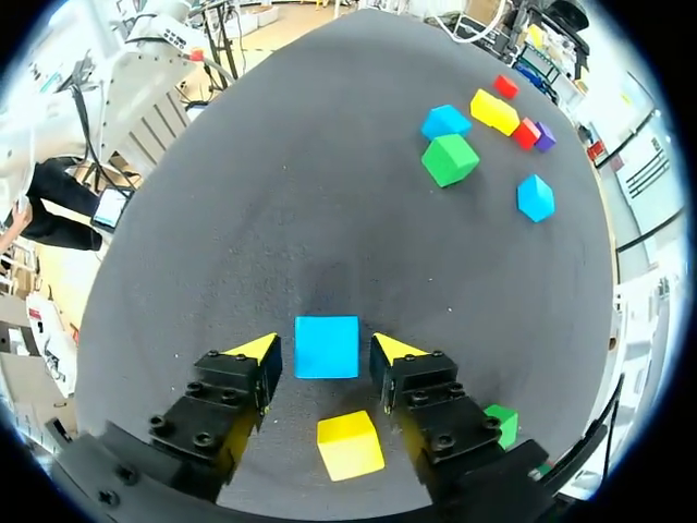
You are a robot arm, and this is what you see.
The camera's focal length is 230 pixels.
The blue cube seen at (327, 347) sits 10 centimetres from the camera.
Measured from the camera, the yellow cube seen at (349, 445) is 8 centimetres away.
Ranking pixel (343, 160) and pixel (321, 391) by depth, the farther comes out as pixel (343, 160).
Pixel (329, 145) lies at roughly 17 centimetres from the camera.
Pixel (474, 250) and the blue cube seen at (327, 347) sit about 13 centimetres from each other.
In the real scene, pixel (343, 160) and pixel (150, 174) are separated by 18 centimetres, point to point.
